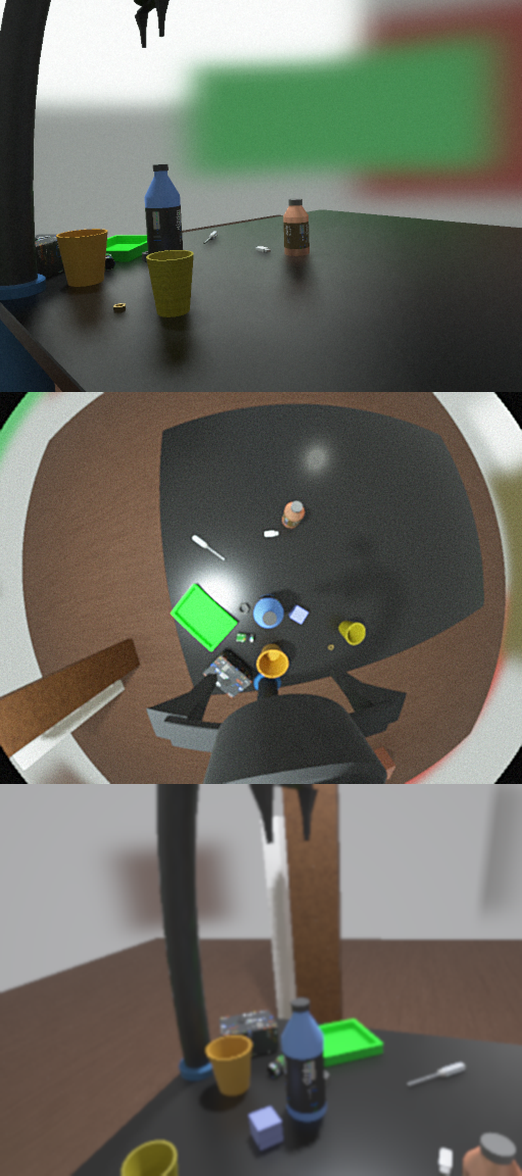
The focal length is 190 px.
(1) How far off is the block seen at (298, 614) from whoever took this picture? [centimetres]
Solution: 54.7
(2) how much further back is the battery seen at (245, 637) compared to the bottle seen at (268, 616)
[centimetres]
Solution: 18.8
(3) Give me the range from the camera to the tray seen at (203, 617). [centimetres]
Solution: 58.9
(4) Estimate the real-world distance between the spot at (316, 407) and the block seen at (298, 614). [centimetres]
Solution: 89.6
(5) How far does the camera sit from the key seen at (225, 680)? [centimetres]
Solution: 53.0
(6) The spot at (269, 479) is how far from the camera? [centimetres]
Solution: 57.0
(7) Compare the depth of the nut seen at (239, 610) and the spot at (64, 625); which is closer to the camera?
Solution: nut seen at (239, 610)
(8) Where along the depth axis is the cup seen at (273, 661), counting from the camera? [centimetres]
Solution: 58.2
